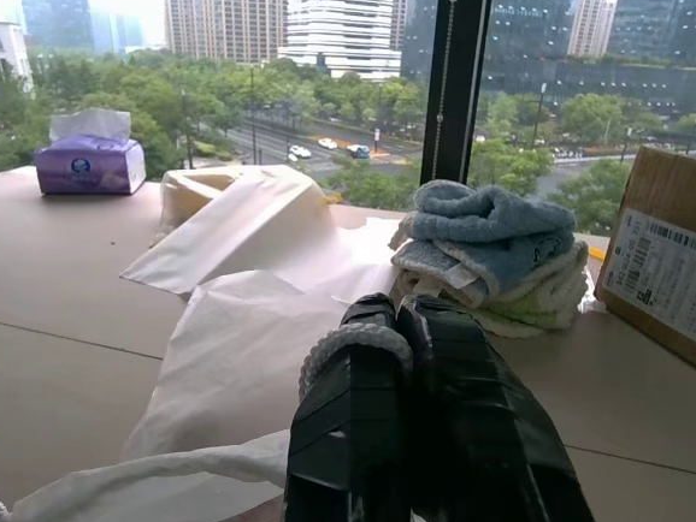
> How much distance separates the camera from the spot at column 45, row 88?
36.5 inches
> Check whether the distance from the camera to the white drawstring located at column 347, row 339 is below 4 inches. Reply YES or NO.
YES
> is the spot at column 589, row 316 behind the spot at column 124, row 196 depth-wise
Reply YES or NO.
NO
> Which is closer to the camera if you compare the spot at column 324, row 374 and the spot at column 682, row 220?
the spot at column 324, row 374
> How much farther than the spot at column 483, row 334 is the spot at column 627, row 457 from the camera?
6.8 inches
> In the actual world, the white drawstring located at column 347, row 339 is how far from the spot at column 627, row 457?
9.7 inches
